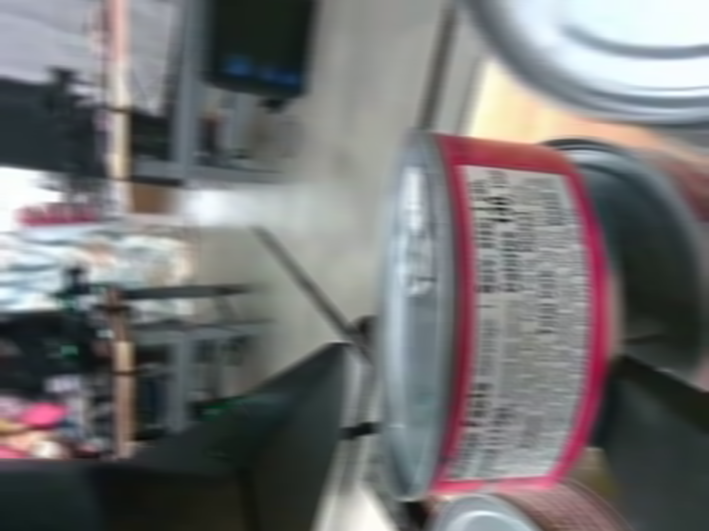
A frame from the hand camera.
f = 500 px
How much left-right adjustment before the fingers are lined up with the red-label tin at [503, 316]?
right: 4 mm
